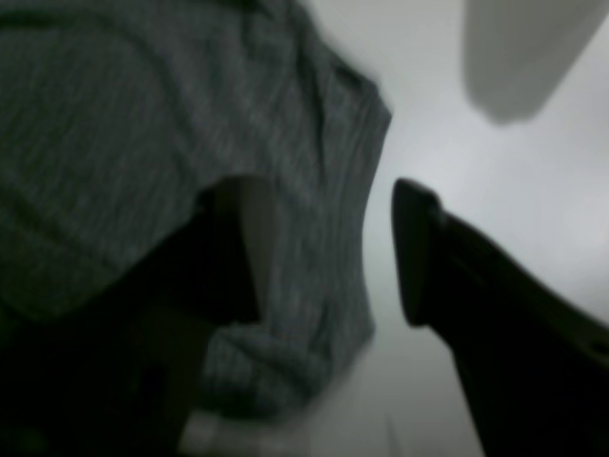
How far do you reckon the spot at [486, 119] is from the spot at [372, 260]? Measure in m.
The distance from the spot at [486, 119] to the spot at [372, 260] is 0.151 m.
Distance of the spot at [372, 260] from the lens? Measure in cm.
In camera coordinates, the spot at [372, 260] has a depth of 21.6 cm.
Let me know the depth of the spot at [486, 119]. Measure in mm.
The distance between the lens and the spot at [486, 119] is 260 mm.
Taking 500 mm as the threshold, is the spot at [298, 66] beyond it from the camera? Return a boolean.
False
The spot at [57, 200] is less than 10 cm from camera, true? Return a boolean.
False
